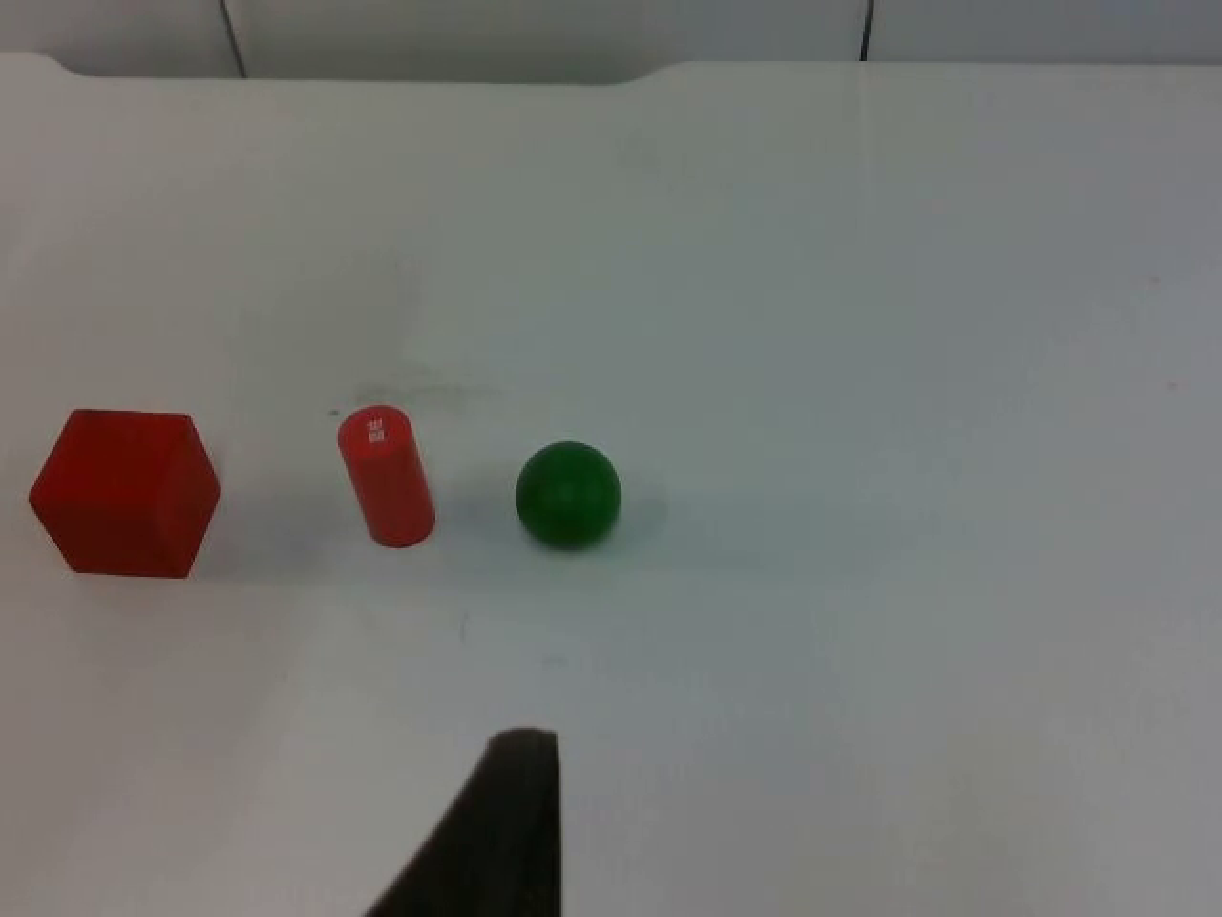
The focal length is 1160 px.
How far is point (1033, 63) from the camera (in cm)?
71.8
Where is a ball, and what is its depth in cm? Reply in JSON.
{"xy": [566, 493], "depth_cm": 45.9}
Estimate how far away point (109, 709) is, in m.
0.441
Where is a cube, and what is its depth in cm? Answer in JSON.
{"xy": [126, 490], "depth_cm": 44.9}
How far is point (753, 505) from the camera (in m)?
0.495
